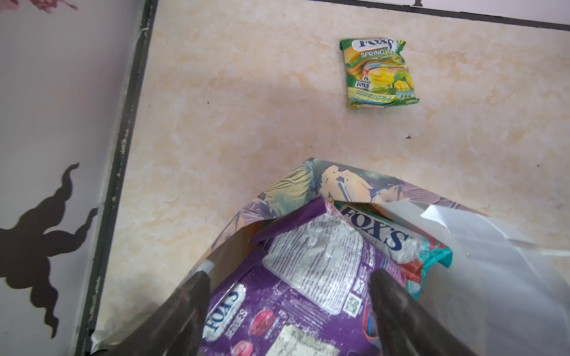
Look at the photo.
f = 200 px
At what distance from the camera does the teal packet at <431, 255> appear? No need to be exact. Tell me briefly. Maybe 17 centimetres.
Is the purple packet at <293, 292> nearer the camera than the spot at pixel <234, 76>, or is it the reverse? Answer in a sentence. I'd say the purple packet at <293, 292>.
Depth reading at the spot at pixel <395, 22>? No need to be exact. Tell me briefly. Roughly 46 centimetres.
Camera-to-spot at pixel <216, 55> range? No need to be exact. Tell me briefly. 40 centimetres, roughly.
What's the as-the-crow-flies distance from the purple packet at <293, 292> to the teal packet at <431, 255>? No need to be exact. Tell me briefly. Roughly 12 centimetres in a straight line.
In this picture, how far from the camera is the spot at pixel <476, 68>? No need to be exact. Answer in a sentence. That's 45 centimetres.
